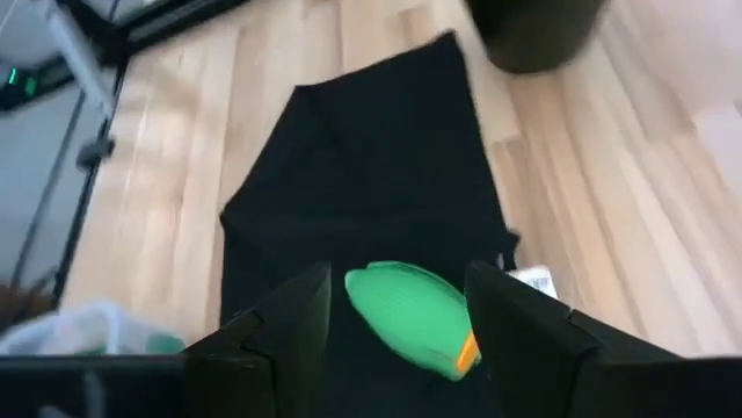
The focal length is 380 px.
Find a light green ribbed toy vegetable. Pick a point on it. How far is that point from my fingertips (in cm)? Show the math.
Where the fingertips would meet: at (403, 277), depth: about 10.9 cm
Light green ribbed toy vegetable: at (410, 307), depth: about 20.9 cm
Forward = object depth - fingertip depth = 20.9 - 10.9 = 10.0 cm
Right of the fingertips: about 1.4 cm
Down from the fingertips: about 3.4 cm
Straight-line distance = sqrt(forward^2 + right^2 + down^2) = sqrt(10.0^2 + 1.4^2 + 3.4^2) = 10.7 cm
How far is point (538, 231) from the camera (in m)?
0.242
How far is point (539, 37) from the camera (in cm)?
24.9
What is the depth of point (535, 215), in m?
0.247
